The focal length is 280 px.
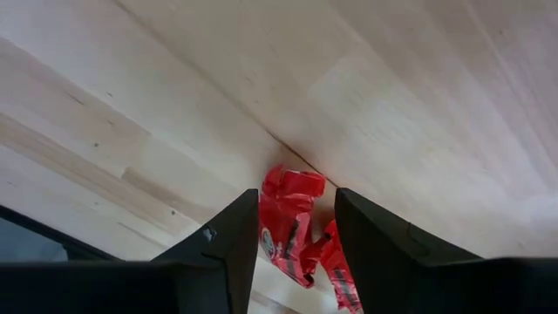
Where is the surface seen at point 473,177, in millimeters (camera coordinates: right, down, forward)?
(83, 9, 119)

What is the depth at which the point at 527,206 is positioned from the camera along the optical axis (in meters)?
0.125

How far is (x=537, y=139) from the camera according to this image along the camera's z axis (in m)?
0.103

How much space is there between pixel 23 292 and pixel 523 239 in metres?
0.187

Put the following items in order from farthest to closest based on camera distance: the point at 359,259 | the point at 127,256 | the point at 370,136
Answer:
the point at 127,256 > the point at 370,136 > the point at 359,259

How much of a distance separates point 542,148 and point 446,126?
37 mm

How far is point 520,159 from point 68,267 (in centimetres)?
14.2

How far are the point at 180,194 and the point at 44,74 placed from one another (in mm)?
83

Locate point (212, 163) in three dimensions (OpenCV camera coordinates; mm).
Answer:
(-32, 4, 139)

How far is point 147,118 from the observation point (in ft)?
0.412

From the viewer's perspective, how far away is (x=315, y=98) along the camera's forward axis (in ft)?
0.350

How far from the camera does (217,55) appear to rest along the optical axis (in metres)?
0.101

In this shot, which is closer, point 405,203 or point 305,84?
point 305,84

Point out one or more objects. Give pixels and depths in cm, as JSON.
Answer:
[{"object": "red candies", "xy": [292, 217], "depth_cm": 11.2}]

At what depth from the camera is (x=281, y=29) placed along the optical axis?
9.2 centimetres

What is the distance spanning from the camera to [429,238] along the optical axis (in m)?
0.067

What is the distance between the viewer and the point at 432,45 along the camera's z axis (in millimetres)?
87

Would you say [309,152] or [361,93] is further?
[309,152]
